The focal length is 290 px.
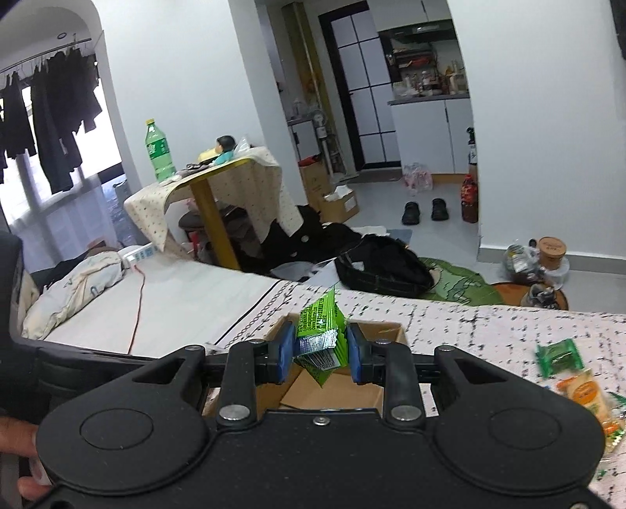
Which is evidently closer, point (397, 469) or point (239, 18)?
point (397, 469)

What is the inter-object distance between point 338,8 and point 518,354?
3.457m

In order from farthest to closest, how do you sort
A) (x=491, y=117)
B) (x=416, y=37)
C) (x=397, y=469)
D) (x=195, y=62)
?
(x=416, y=37)
(x=195, y=62)
(x=491, y=117)
(x=397, y=469)

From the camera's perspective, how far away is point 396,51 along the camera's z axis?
2.277 meters

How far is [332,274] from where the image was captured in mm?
1205

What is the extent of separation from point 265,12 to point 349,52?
41.68 inches

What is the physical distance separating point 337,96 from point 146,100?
7.199ft

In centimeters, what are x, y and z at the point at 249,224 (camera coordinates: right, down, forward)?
(-40.7, -19.0, 162.3)

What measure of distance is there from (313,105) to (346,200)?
163.3 centimetres

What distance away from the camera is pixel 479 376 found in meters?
0.073

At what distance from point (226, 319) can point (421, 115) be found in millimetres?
2306

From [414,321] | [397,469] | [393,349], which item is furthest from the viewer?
[414,321]

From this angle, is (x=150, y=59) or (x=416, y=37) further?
(x=416, y=37)

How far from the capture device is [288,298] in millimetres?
574

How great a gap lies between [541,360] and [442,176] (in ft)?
7.695

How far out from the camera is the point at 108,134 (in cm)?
204.9

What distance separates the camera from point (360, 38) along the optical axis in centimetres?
243.3

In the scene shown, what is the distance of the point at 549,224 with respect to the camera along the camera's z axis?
1.001 m

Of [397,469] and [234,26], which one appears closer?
[397,469]

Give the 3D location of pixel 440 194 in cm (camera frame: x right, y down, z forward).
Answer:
(93.0, -49.5, 211.1)

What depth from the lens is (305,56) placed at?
2738mm

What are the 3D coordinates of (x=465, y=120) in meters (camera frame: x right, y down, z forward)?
(1.164, -1.112, 1.969)

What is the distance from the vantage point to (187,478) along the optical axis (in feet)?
0.116
